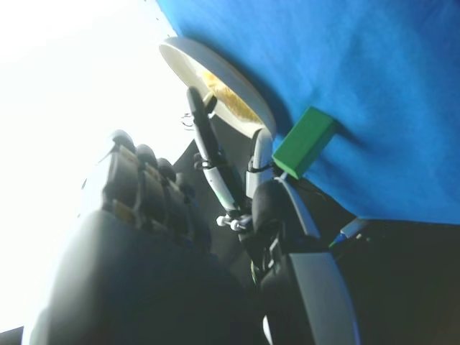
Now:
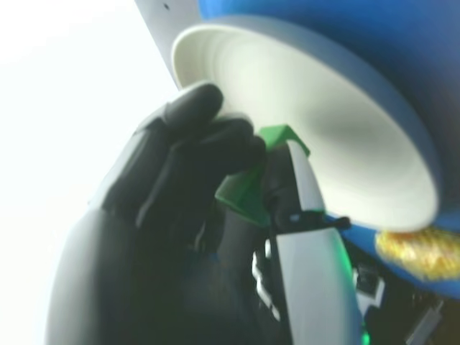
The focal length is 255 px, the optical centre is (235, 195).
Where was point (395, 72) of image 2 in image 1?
[251, 77]
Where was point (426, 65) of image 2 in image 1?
[256, 76]
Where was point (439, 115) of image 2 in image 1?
[275, 96]
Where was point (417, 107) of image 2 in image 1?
[267, 93]
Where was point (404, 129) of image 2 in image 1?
[248, 103]
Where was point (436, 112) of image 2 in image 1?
[273, 95]
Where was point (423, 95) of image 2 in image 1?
[264, 87]
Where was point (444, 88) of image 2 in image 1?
[267, 85]
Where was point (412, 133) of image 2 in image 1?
[254, 105]
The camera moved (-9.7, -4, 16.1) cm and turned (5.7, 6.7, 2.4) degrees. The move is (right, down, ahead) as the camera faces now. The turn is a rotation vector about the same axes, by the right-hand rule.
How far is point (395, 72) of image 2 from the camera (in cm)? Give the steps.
Same point in image 1: (251, 77)
Lens distortion: too large to triangulate
Depth by eye ≈ 11.6 cm
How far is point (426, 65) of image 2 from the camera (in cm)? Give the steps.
Same point in image 1: (256, 76)
Lens distortion: too large to triangulate
Depth by eye ≈ 10.4 cm
